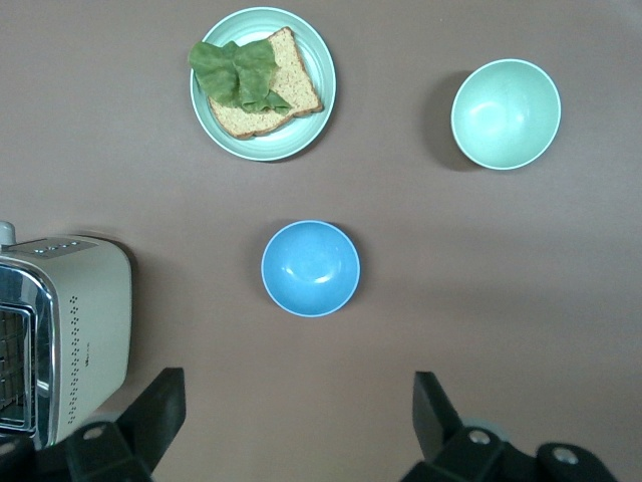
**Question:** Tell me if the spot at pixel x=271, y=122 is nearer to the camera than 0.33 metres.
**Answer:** no

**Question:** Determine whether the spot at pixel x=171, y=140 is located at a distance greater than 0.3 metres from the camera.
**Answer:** yes

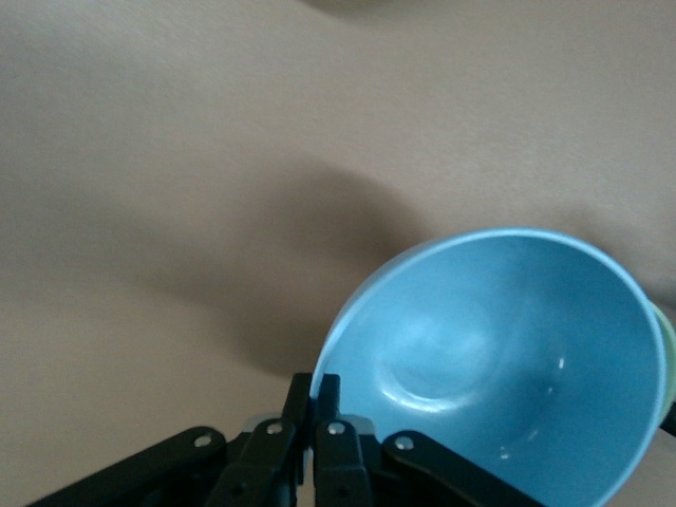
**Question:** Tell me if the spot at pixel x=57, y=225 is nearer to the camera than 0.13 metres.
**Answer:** no

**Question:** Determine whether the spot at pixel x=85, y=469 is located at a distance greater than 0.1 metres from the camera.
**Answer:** yes

